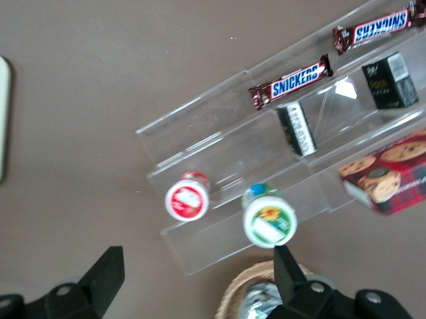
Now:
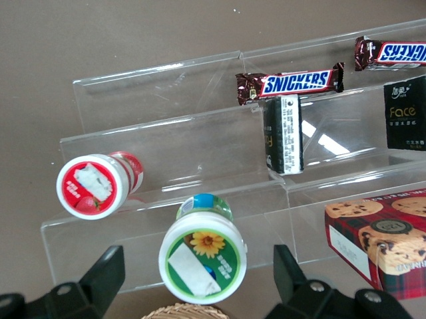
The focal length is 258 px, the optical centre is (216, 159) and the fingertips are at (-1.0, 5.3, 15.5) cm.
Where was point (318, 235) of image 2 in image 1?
[340, 188]
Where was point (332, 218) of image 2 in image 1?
[343, 177]
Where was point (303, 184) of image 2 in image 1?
[320, 158]
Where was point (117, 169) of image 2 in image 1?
[200, 186]
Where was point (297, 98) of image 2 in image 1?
[298, 103]
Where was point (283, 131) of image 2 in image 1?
[295, 128]
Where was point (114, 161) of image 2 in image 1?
[195, 181]
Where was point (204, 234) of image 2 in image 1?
[267, 209]
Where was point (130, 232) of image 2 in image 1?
[216, 222]
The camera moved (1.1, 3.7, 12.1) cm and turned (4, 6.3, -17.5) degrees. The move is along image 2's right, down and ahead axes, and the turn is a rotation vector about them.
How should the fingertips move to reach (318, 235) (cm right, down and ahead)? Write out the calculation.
In image 1: (340, 188)
Lens distortion: small
Without the rotation = (340, 188) rotated by (-4, -6.3, 17.5) degrees = (292, 235)
Parallax in x = 292 - 318 = -26 px
Pixels from centre = 292 - 216 = 76 px
Depth = (focal length * move right - pixels from centre * move ahead) / parallax = (258 * 1.1 - 76 * 12.1) / (-26) = (283.8 - 919.6) / (-26) = -635.8 / (-26) = 24.5 cm
Right of the camera = (x - centre x) * depth / focal length = (318 - 216) * 24.5 / 258 = 9.7 cm
Down from the camera = (y - centre y) * depth / focal length = (235 - 159) * 24.5 / 258 = 7.2 cm
From the fingertips = (right, down, depth) - fingertips = (9.7, 7.2, 24.5) - (-1.0, 5.3, 15.5) = (10.7, 1.9, 9.0) cm
Would closing now pinch that exact spot? no
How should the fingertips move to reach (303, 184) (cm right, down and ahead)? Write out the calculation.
In image 1: (320, 158)
Lens distortion: small
Without the rotation = (320, 158) rotated by (-4, -6.3, 17.5) degrees = (282, 202)
Parallax in x = 282 - 303 = -21 px
Pixels from centre = 282 - 216 = 66 px
Depth = (focal length * move right - pixels from centre * move ahead) / parallax = (258 * 1.1 - 66 * 12.1) / (-21) = (283.8 - 798.6) / (-21) = -514.8 / (-21) = 24.5 cm
Right of the camera = (x - centre x) * depth / focal length = (303 - 216) * 24.5 / 258 = 8.3 cm
Down from the camera = (y - centre y) * depth / focal length = (184 - 159) * 24.5 / 258 = 2.4 cm
From the fingertips = (right, down, depth) - fingertips = (8.3, 2.4, 24.5) - (-1.0, 5.3, 15.5) = (9.3, -2.9, 9.0) cm
Would closing now pinch that exact spot? no
